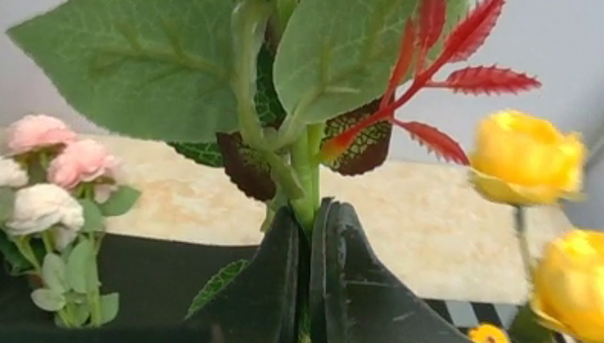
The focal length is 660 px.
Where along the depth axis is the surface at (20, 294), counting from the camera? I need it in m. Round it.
about 0.62 metres
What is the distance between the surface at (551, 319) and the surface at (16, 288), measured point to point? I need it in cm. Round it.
about 52 centimetres
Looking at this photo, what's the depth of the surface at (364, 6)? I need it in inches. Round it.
about 4 inches
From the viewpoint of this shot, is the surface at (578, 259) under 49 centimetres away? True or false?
true
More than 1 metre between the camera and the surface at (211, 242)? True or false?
false
